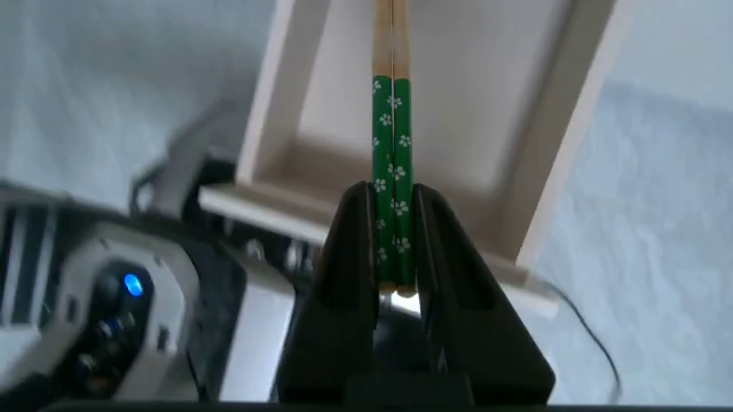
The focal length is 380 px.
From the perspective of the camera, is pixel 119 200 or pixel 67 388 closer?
pixel 67 388

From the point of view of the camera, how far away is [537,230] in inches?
16.20

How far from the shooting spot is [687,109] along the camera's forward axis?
76.6 cm

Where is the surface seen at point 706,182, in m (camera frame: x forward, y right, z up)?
(0.785, 0.720, 0.046)

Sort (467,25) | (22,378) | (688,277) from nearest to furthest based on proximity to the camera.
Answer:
(22,378) < (467,25) < (688,277)

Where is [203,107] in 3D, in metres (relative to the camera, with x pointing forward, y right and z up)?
(0.886, -0.383, 0.231)

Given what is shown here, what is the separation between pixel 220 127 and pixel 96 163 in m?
0.374

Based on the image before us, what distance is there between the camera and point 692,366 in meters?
0.852

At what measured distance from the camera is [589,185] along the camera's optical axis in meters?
0.813

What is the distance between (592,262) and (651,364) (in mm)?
296

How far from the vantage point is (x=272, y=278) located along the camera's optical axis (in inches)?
14.65

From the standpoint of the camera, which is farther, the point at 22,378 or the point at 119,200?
the point at 119,200

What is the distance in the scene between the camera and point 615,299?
2.804 ft

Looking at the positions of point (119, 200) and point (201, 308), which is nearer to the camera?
point (201, 308)

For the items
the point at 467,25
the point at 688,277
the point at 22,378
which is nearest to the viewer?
the point at 22,378

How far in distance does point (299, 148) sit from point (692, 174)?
821mm

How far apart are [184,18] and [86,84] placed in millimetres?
309

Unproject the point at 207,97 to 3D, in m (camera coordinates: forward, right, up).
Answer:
(0.879, -0.369, 0.251)

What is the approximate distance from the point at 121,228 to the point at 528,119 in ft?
1.681

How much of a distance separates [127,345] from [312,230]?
228 millimetres

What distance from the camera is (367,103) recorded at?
1.756 ft

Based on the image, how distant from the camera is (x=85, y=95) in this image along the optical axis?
36.36 inches

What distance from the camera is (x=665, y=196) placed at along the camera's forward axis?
0.799m
